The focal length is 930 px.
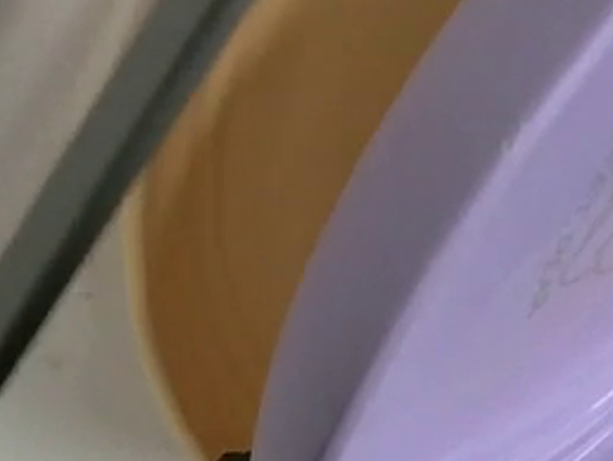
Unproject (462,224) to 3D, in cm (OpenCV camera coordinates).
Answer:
(1.4, 0.0, 8.7)

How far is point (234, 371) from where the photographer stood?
0.186m

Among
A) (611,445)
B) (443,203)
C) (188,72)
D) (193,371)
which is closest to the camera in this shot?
(443,203)

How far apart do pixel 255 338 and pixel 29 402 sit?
0.155 ft

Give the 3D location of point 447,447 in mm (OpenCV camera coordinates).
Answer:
(29, 45, 188)

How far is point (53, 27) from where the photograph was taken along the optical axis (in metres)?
0.157

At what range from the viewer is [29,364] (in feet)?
0.592

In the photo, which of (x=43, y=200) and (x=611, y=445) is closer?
(x=43, y=200)

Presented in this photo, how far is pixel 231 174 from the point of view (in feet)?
0.560

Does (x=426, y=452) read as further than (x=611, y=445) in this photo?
No

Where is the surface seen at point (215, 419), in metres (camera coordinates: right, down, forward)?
(-0.019, 0.039, 0.189)

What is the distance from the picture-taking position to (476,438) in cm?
19.3

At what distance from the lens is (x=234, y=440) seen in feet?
0.631

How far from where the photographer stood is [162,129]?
163 mm

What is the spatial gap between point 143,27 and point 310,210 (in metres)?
0.044

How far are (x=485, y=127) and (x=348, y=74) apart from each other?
3.42 inches

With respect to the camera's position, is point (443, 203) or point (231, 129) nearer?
point (443, 203)

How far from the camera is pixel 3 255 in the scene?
16.9 centimetres

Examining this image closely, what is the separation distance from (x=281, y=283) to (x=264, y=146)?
28mm

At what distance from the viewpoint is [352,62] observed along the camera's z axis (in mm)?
171

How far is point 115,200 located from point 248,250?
0.086ft

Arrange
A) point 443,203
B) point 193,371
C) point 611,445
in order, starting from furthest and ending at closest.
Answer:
point 611,445 → point 193,371 → point 443,203
